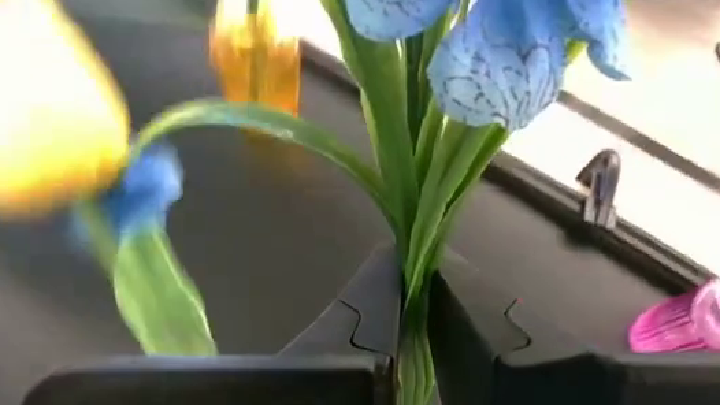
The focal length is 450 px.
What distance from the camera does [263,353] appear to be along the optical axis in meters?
0.31

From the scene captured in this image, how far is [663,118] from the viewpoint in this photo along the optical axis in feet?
5.13

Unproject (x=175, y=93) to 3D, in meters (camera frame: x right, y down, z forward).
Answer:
(-0.171, -0.102, 0.419)

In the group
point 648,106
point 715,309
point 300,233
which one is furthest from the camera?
point 648,106

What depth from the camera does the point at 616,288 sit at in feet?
1.12

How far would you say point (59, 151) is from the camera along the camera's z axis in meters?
0.12

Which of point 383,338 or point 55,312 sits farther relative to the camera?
point 55,312

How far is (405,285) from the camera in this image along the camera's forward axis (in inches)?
3.54

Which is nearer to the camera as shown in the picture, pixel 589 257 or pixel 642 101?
pixel 589 257

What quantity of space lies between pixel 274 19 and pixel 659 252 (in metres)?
0.35

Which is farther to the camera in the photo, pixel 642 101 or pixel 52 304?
pixel 642 101

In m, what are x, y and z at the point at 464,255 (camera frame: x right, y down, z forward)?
(0.083, 0.042, 0.351)

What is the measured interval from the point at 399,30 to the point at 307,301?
27.8 centimetres

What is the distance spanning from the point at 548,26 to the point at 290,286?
291 mm

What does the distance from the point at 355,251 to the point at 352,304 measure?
0.28m

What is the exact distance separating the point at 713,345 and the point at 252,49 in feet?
1.19

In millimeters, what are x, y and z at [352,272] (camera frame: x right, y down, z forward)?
(-5, 53, 339)

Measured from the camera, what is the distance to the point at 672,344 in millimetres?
292

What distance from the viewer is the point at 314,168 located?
38.5 centimetres

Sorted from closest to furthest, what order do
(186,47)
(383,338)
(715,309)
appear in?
(383,338) < (715,309) < (186,47)

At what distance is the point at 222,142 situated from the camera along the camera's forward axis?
1.289ft

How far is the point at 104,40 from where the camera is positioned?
449mm

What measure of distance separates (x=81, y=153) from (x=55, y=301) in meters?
0.25
